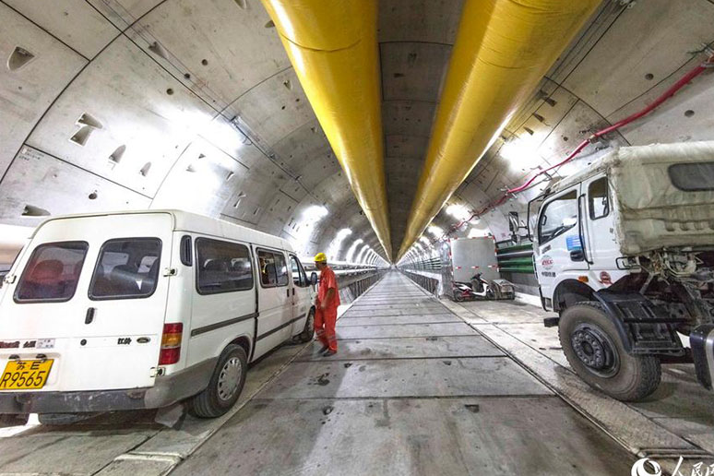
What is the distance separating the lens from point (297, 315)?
473cm

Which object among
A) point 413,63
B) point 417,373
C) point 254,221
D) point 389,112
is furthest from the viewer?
point 254,221

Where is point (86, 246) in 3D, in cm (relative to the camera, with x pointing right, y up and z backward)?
(-230, -6, -245)

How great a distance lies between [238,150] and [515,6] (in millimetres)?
5015

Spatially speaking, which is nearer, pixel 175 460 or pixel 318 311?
pixel 175 460

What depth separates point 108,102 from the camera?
3.56 m

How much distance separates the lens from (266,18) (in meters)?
3.43

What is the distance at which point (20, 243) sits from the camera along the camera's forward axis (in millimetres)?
3376

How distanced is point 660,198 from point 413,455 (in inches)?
121

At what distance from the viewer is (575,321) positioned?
2.77 meters

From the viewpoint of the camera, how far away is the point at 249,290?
3238 millimetres

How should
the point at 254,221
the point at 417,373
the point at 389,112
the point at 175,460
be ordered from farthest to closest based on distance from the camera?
the point at 254,221 → the point at 389,112 → the point at 417,373 → the point at 175,460

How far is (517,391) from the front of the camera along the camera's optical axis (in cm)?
269

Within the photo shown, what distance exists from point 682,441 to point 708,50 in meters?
4.13

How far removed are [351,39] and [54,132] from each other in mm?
3823

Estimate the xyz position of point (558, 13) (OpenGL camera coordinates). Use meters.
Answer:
(1.55, 1.72, -1.74)

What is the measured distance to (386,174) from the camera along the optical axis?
9.51 meters

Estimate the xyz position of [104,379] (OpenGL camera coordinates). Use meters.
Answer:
(-1.88, -1.05, -2.21)

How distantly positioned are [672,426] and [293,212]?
8667mm

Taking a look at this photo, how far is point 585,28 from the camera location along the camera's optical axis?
299cm

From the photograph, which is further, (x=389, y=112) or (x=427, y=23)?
(x=389, y=112)

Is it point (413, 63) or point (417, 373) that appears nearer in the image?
point (417, 373)

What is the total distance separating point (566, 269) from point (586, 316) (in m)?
0.60
